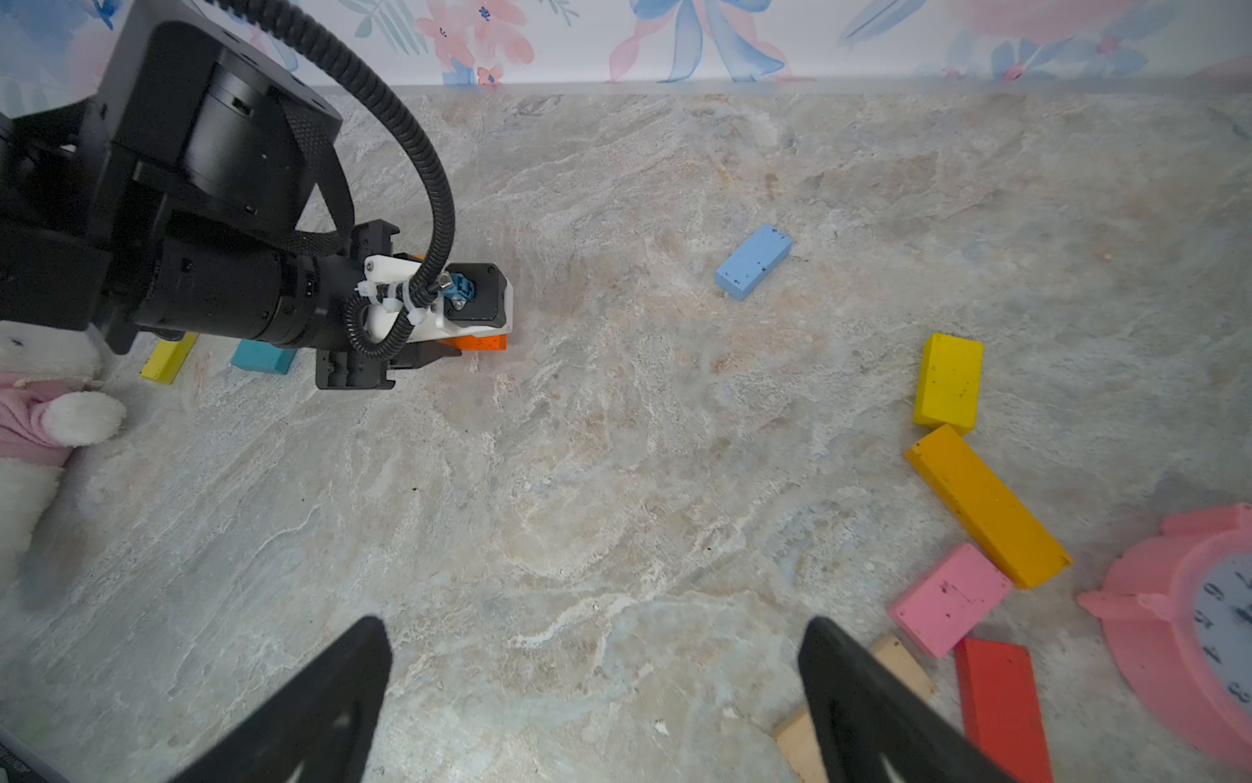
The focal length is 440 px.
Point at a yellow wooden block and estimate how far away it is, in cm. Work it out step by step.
Location: (1024, 550)
Endpoints: (965, 528), (1008, 489)
Span in pixels = √((1008 - 965)² + (528 - 489)²) = 58 px
True span ≈ 3.4 cm
Distance = focal length × true span / span in pixels = 440 × 3.4 / 58 = 25.8 cm
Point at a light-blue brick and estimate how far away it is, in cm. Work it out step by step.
Location: (767, 246)
Endpoints: (725, 289), (781, 232)
Span in pixels = √((781 - 725)² + (289 - 232)²) = 80 px
True span ≈ 6.7 cm
Distance = focal length × true span / span in pixels = 440 × 6.7 / 80 = 36.9 cm
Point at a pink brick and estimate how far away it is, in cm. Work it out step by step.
Location: (949, 599)
Endpoints: (911, 637), (989, 561)
Span in pixels = √((989 - 911)² + (637 - 561)²) = 109 px
True span ≈ 6.4 cm
Distance = focal length × true span / span in pixels = 440 × 6.4 / 109 = 25.8 cm
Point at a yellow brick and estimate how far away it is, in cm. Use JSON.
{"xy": [167, 360], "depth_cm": 46.3}
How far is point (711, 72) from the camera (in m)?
0.48
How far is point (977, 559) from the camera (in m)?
0.26
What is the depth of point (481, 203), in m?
0.47
